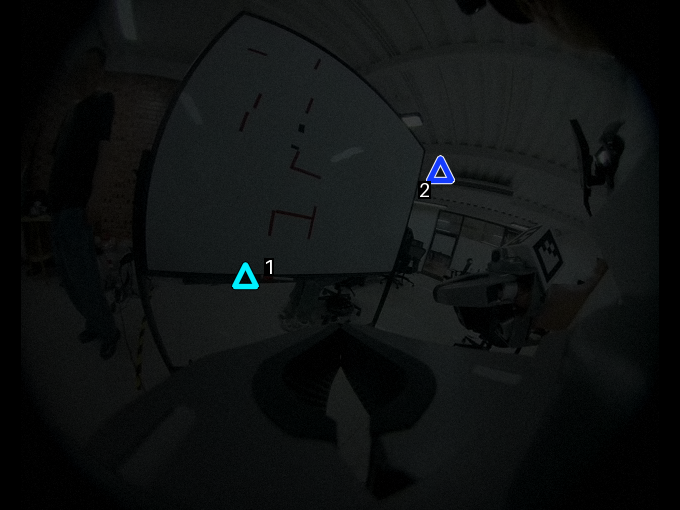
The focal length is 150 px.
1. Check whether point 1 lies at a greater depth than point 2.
no
